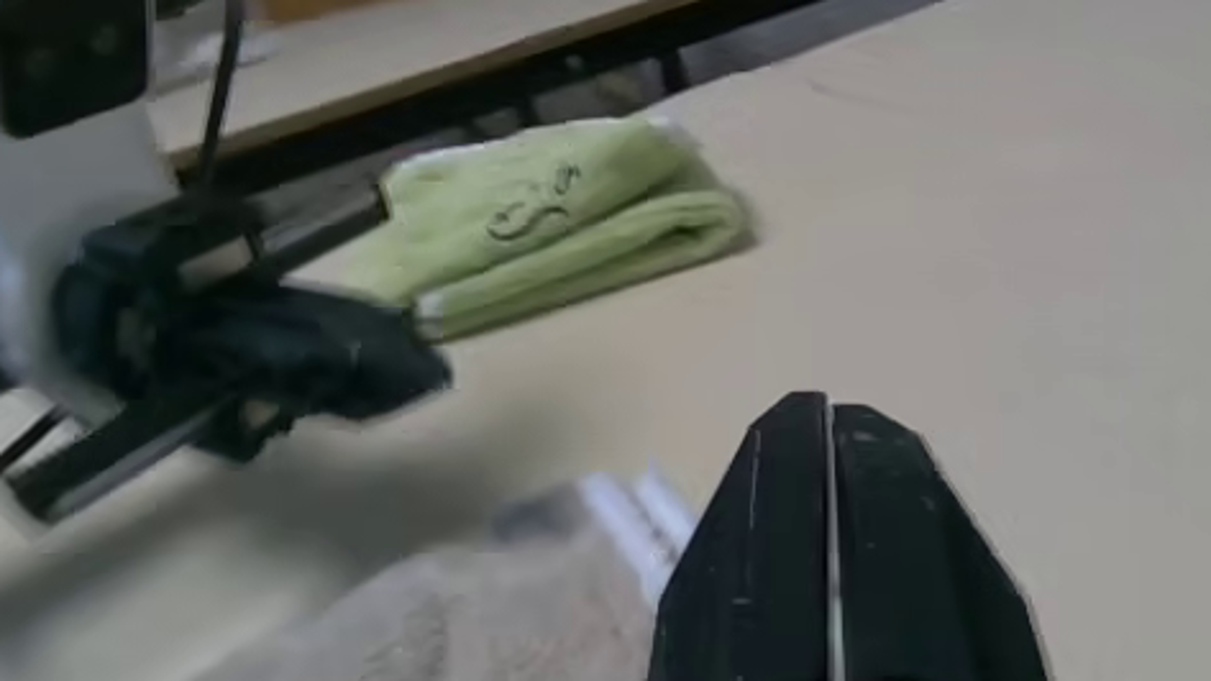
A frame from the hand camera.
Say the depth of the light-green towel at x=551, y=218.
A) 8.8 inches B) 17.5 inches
B) 17.5 inches
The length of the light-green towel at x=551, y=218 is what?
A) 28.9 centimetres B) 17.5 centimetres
B) 17.5 centimetres
